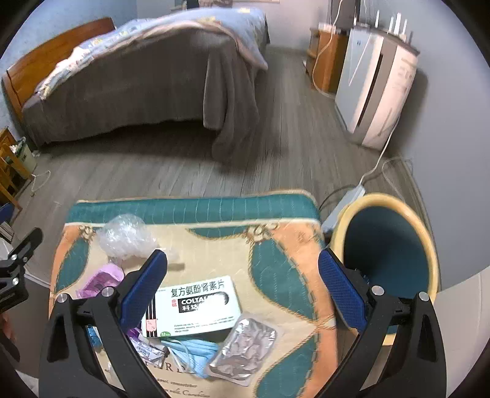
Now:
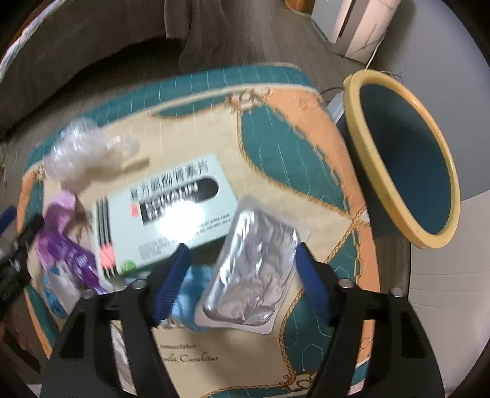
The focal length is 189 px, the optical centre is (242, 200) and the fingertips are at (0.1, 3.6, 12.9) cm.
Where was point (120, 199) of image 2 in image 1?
[164, 293]
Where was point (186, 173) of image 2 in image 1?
[210, 286]
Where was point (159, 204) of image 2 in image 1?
[190, 303]
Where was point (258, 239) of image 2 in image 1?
[248, 335]
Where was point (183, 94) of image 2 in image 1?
[214, 220]
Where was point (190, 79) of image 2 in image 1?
[220, 206]
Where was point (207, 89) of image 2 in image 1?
[231, 220]
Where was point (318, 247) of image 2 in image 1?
[288, 341]
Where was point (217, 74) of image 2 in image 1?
[240, 203]
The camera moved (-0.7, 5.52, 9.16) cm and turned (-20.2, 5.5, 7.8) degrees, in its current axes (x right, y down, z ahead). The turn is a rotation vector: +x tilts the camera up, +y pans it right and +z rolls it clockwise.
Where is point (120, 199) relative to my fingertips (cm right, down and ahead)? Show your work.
Match in image 1: (164, 293)
Lens distortion: too large to triangulate
Depth: about 13.9 cm
Right of the camera: about -10.6 cm
Down from the camera: about -0.1 cm
Offset = (right, down, depth) - fingertips = (-10.6, -0.1, 13.9) - (0.1, 3.6, 12.9) = (-10.7, -3.7, 1.0) cm
Is that point where the fingertips would close? no
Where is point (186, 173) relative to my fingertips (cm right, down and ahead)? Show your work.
Match in image 1: (210, 286)
Lens distortion: too large to triangulate
Depth: about 14.5 cm
Right of the camera: about -4.4 cm
Down from the camera: about -2.2 cm
Offset = (right, down, depth) - fingertips = (-4.4, -2.2, 14.5) - (0.1, 3.6, 12.9) = (-4.5, -5.8, 1.6) cm
Is that point where the fingertips would close? no
